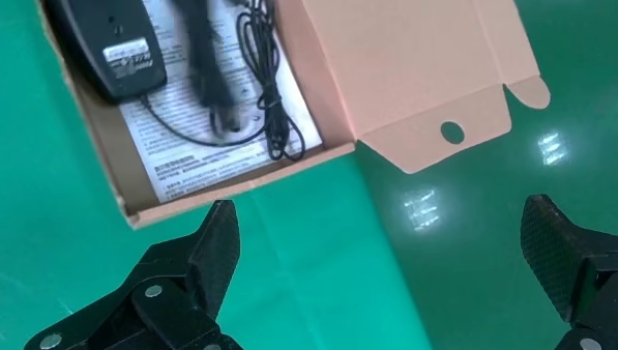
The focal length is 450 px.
- the box @ (395, 48) vs the spot at pixel (501, 179) farther: spot at pixel (501, 179)
- the spot at pixel (445, 241) z-depth (cm): 47.4
- camera-to-spot at pixel (195, 37) distance (cm): 39.2
- depth to the spot at pixel (392, 169) (cm): 46.2
- far object the spot at pixel (196, 324) vs the spot at pixel (401, 25): spot at pixel (401, 25)
- the spot at pixel (188, 132) camera depth (cm): 37.9
